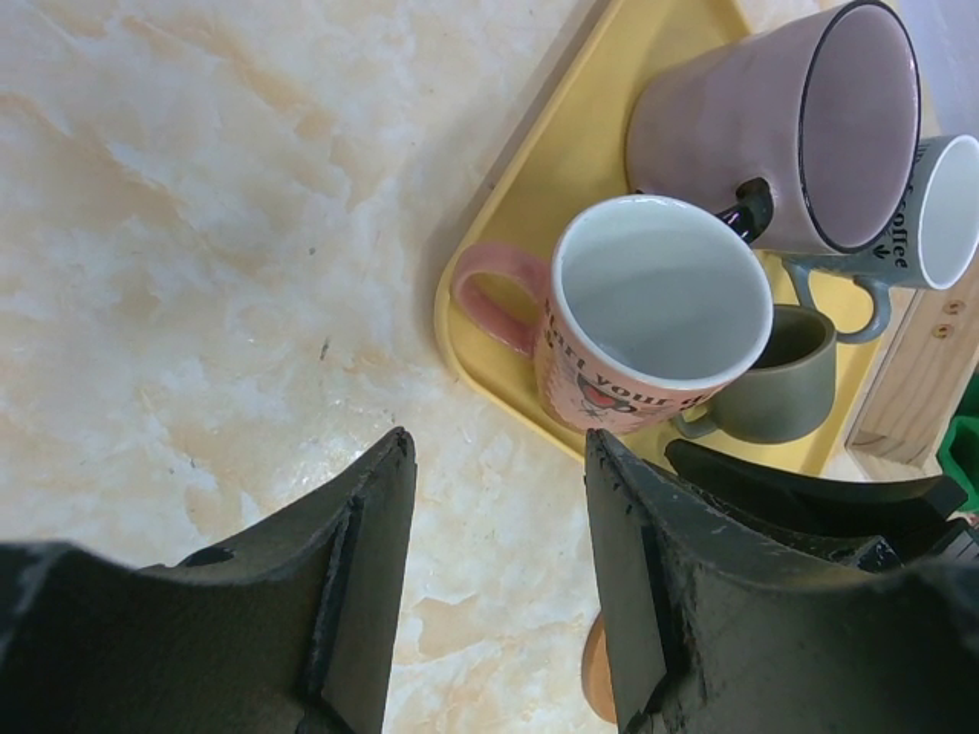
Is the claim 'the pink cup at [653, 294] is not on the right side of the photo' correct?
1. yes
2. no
2
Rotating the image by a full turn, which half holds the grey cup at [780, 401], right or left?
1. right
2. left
1
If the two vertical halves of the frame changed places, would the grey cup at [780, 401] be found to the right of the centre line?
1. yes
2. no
2
